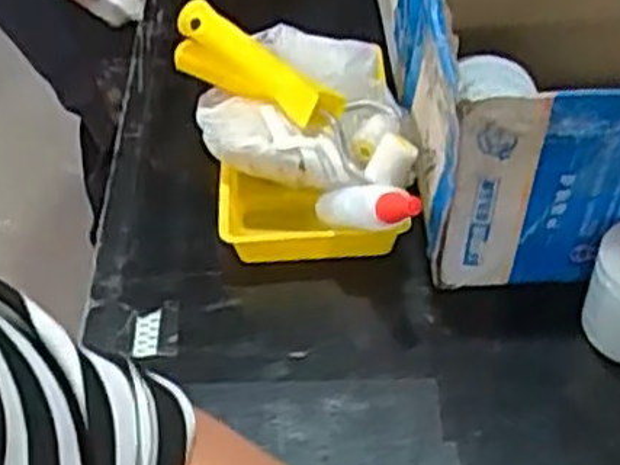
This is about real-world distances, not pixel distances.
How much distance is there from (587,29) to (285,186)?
0.234 metres

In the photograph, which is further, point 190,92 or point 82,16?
point 82,16

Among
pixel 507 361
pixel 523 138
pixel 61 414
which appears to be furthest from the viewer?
pixel 507 361

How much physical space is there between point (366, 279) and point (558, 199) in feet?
0.463

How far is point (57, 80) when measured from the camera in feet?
2.969

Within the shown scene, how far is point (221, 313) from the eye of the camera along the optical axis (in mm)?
602

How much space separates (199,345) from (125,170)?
6.28 inches

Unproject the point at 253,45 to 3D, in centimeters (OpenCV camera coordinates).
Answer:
(-3.8, -12.7, 66.7)

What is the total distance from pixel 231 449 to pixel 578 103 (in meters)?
0.271

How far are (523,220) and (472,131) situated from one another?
76 mm

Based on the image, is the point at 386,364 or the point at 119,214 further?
the point at 119,214

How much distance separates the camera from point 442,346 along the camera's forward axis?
57.7cm

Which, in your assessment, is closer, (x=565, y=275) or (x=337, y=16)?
(x=565, y=275)

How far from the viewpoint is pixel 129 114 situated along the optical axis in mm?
745

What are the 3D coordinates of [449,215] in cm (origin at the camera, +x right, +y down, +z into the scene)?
(8.2, -1.0, 56.8)

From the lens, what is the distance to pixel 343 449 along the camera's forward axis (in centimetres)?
53.4

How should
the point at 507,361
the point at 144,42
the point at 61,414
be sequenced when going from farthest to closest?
the point at 144,42
the point at 507,361
the point at 61,414

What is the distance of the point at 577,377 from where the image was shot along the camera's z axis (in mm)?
557

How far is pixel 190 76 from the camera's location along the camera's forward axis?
0.703 meters

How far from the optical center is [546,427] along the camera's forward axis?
53.4 centimetres

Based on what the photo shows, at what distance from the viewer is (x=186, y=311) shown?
61.1 cm

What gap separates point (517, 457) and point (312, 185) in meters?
0.221

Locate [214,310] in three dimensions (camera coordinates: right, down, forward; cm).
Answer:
(-5.9, 4.8, 60.4)
